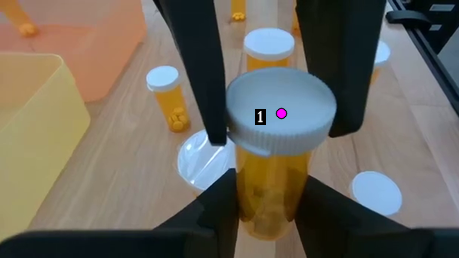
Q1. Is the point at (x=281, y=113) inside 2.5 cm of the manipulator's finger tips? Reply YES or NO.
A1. NO.

